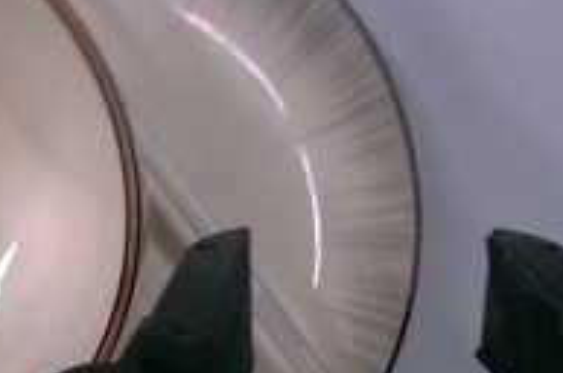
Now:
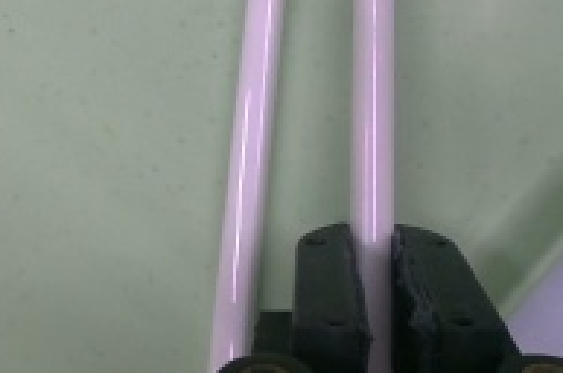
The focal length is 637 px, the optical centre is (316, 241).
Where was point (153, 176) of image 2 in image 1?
out of view
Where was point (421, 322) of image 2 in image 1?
on the gripper
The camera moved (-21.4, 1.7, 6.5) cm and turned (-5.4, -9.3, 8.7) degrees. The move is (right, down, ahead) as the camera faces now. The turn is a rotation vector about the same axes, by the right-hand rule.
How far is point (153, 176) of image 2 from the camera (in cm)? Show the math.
In image 1: out of view, so can't triangulate
Depth ~ 11.5 cm
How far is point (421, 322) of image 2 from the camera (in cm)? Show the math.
In image 1: it moves with the camera, so can't triangulate
Depth ~ 7.7 cm
